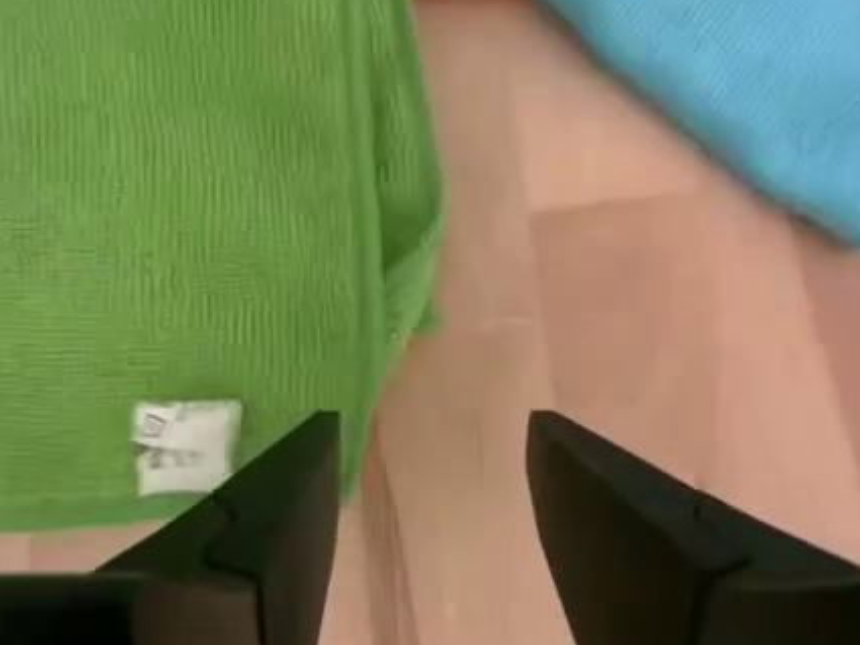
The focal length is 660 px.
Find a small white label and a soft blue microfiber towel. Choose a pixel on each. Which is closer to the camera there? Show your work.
Small white label: pixel (187, 431), depth ≈ 15.2 cm
Soft blue microfiber towel: pixel (824, 59), depth ≈ 17.4 cm
Comparison: 15.2 < 17.4
Closer to the camera: small white label
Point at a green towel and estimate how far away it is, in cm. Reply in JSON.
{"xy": [92, 178], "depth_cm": 14.9}
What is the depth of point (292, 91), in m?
0.154
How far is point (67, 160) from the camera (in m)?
0.149
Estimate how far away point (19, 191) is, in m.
0.148
